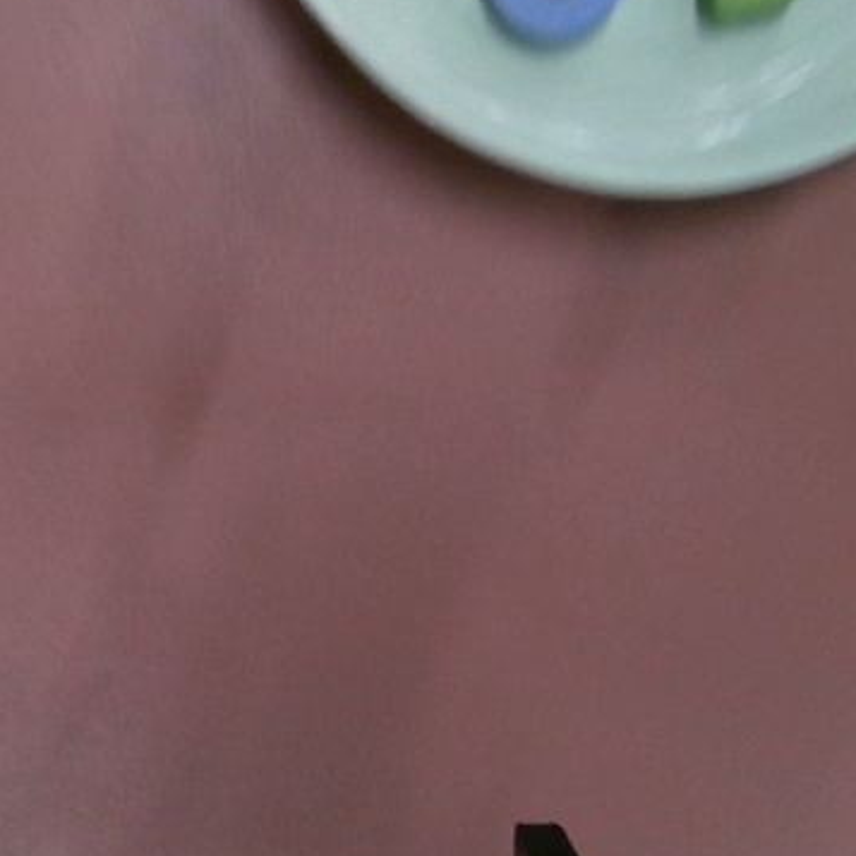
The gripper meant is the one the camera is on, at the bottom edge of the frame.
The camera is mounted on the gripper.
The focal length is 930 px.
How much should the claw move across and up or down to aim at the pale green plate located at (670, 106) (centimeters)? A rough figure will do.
9 cm right / 14 cm up.
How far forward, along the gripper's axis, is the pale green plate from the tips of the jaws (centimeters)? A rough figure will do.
6 cm.
